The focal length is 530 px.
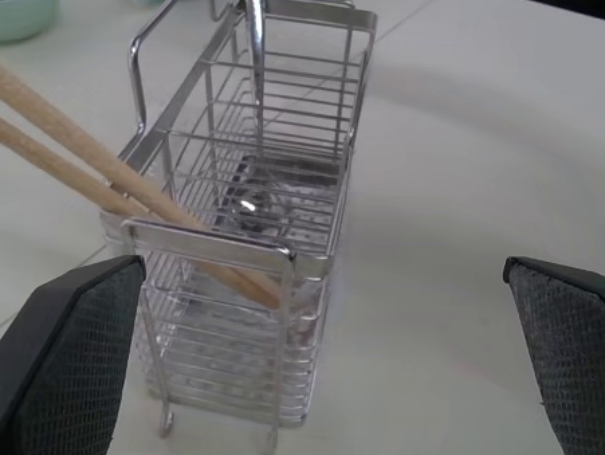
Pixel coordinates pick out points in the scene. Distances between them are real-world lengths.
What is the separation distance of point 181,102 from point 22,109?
79 millimetres

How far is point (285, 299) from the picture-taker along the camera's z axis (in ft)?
0.615

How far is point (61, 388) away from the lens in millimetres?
64

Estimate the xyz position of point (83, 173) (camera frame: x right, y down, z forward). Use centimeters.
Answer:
(-7.8, -1.9, 18.4)

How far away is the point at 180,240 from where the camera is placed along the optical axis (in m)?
0.180

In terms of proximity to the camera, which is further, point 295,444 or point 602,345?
point 295,444

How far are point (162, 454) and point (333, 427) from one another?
3.45 inches

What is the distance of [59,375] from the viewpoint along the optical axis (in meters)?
0.064

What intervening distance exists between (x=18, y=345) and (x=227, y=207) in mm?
300

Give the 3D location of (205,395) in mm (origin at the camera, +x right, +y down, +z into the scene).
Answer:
(-50, 87, 271)

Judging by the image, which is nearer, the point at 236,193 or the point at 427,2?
the point at 236,193

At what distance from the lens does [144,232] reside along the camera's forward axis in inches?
7.21

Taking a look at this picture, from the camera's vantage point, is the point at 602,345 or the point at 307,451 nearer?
the point at 602,345

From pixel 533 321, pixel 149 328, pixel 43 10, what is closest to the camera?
pixel 533 321

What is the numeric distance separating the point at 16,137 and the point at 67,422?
149 mm

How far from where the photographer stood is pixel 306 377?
10.22 inches

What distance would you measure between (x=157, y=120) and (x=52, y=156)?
52 mm

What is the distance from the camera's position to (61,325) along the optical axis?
66 millimetres

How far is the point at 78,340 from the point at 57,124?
0.429 feet

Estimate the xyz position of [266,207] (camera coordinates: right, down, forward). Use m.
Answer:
(-0.026, -0.014, 0.370)

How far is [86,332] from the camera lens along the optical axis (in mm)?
72

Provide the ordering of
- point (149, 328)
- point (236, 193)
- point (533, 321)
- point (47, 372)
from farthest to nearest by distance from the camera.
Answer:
point (236, 193) → point (149, 328) → point (533, 321) → point (47, 372)

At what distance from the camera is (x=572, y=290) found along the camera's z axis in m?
0.083
